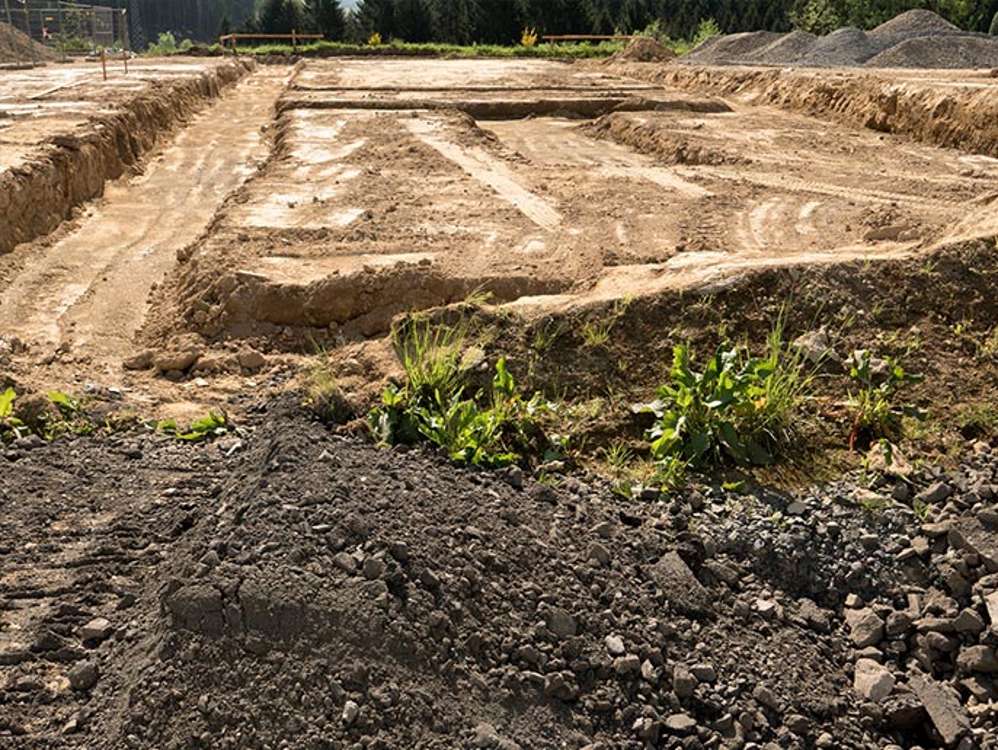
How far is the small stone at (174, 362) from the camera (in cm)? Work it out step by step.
Endpoints: (154, 363), (201, 355)
Actual size ≈ 34.3 cm
Apparent size = √((201 - 154)² + (363 - 355)²) = 48 px
Focal length ≈ 930 px
Distance = focal length × actual size / apparent size = 930 × 34.3 / 48 = 664.6 cm
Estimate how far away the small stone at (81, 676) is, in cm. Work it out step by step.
Endpoints: (68, 676), (99, 676)
Actual size ≈ 10.9 cm
Apparent size = 99 - 68 = 31 px
Distance = focal length × actual size / apparent size = 930 × 10.9 / 31 = 327.0 cm
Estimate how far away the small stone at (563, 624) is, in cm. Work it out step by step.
Endpoints: (545, 610), (576, 634)
Actual size ≈ 14.6 cm
Apparent size = √((576 - 545)² + (634 - 610)²) = 39 px
Distance = focal length × actual size / apparent size = 930 × 14.6 / 39 = 348.2 cm
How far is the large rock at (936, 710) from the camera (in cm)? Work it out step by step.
Endpoints: (914, 674), (957, 742)
Actual size ≈ 28.2 cm
Apparent size = √((957 - 914)² + (742 - 674)²) = 80 px
Distance = focal length × actual size / apparent size = 930 × 28.2 / 80 = 327.8 cm
